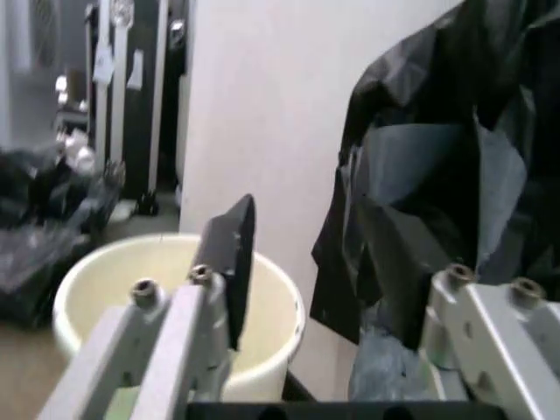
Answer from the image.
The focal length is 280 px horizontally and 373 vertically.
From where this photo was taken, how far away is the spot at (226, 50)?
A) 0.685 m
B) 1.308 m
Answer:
A)
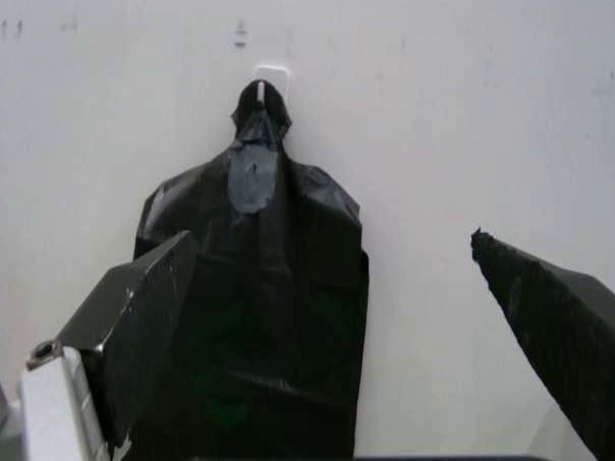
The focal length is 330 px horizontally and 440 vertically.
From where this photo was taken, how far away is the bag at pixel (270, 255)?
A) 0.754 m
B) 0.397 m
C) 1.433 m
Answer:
B)
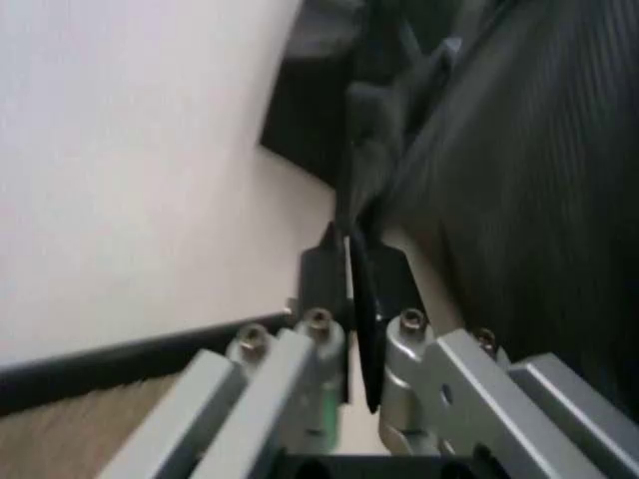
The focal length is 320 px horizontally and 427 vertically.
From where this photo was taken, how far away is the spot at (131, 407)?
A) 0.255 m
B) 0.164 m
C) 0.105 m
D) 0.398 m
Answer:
D)
